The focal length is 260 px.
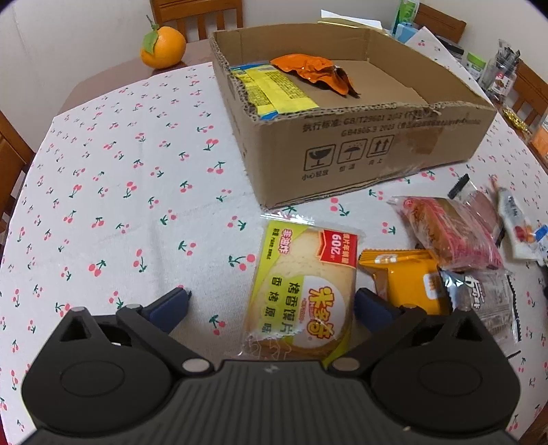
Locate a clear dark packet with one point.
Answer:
(486,304)

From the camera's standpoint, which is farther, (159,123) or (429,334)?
(159,123)

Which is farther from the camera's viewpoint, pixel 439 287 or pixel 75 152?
pixel 75 152

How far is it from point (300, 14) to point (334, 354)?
136.9 centimetres

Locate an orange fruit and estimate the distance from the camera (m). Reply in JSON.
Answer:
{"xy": [162, 46], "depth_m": 0.302}

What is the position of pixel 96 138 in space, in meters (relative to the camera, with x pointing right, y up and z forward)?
(-0.214, 0.112, 0.244)

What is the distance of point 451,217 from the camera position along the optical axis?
139 millimetres

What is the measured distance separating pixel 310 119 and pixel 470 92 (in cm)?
22.4

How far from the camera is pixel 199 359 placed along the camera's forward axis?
6.3cm

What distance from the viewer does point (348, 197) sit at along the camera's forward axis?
7.58 inches

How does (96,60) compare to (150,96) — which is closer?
(150,96)

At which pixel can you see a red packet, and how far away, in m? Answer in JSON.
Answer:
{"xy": [451, 232], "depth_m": 0.125}

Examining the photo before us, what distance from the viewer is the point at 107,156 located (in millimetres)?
224

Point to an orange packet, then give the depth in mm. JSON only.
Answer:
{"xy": [308, 66], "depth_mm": 258}

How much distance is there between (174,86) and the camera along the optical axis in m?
0.30

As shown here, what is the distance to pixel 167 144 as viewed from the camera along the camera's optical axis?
0.748 feet

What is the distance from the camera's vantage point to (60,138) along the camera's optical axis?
256mm

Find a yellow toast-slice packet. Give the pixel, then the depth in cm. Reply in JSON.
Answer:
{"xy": [301, 291], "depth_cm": 13.3}

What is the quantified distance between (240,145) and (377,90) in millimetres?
209

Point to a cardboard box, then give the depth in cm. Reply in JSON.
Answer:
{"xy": [363, 137], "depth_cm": 14.7}

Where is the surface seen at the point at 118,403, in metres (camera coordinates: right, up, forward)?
(-0.034, -0.039, 0.039)

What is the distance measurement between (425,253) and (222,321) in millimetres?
131

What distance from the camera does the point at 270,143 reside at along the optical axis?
12.9 centimetres
